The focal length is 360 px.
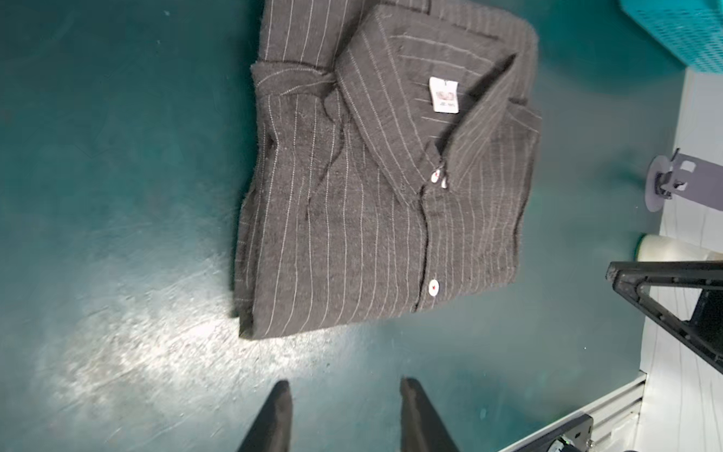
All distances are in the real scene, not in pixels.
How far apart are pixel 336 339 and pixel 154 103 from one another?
19.3 centimetres

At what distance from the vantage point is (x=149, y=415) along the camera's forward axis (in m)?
0.214

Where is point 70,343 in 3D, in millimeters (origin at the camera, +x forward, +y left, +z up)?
(185, 150, -56)

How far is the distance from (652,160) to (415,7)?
51.0 cm

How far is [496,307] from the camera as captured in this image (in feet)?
1.290

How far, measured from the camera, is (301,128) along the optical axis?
20.8 centimetres

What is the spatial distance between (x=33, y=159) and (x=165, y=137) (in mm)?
58

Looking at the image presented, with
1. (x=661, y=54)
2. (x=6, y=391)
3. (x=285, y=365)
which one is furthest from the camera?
(x=661, y=54)

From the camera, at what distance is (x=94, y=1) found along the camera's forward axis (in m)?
0.163

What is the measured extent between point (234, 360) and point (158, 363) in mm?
45

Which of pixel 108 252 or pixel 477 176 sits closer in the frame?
pixel 108 252

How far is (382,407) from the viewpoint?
323mm

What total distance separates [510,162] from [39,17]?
0.326 m

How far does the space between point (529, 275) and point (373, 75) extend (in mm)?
300

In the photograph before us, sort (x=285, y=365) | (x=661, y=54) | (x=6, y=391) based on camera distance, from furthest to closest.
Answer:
1. (x=661, y=54)
2. (x=285, y=365)
3. (x=6, y=391)

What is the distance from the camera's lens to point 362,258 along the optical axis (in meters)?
0.235

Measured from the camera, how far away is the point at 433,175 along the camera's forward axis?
10.49 inches

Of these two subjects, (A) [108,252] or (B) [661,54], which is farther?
(B) [661,54]

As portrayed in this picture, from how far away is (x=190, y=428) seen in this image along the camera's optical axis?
0.230 metres

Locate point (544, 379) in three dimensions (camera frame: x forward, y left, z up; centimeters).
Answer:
(47.5, -22.6, -17.7)

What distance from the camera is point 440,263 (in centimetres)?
28.3

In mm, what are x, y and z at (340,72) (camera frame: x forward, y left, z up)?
(217, 13, 88)

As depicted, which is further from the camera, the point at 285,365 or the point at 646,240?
the point at 646,240
